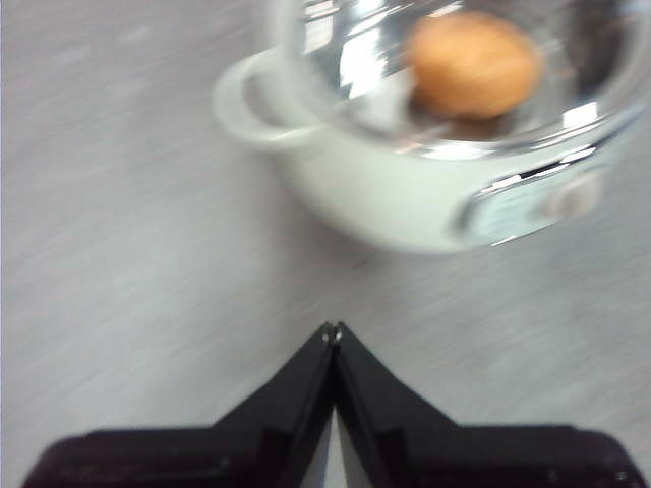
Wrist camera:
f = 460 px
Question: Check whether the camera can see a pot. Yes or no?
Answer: yes

